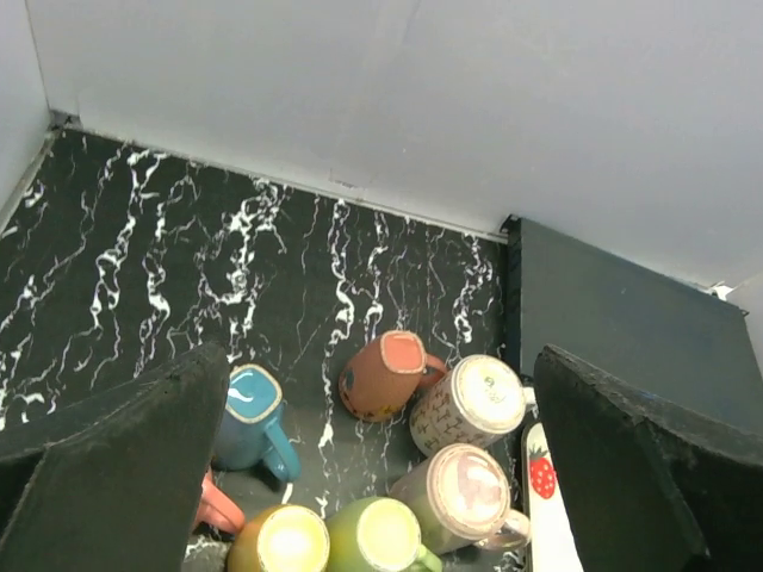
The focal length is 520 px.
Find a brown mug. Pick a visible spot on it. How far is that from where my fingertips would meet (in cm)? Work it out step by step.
Where the fingertips would meet: at (379, 352), depth ≈ 14.9 cm
Brown mug: at (391, 368), depth ≈ 51.8 cm
Forward = object depth - fingertip depth = 51.8 - 14.9 = 36.9 cm
Right of the fingertips ≈ 0.6 cm
Down from the fingertips ≈ 6.0 cm
Distance = sqrt(forward^2 + right^2 + down^2) = sqrt(36.9^2 + 0.6^2 + 6.0^2) = 37.4 cm
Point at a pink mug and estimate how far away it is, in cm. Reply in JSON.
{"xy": [219, 511], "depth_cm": 43.0}
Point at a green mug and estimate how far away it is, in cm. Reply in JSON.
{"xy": [373, 529], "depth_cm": 42.8}
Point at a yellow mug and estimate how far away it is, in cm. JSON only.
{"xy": [283, 541], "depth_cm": 39.8}
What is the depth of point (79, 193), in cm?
61.6
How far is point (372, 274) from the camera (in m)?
0.71
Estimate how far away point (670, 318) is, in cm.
81.6
